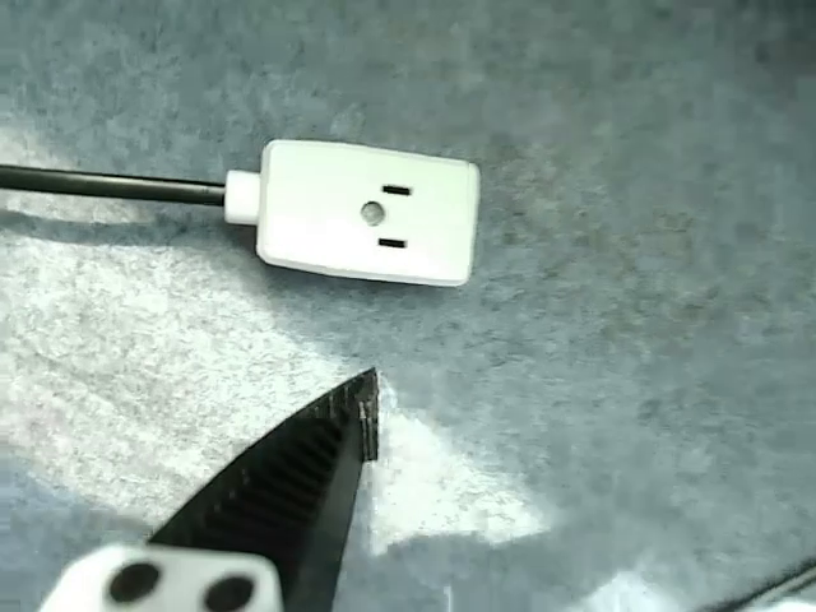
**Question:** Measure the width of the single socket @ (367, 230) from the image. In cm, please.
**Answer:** Approx. 2.9 centimeters

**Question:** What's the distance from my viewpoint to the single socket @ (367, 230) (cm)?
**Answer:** Approx. 12.8 centimeters

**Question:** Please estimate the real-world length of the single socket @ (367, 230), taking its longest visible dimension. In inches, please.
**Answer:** Approx. 2.2 inches

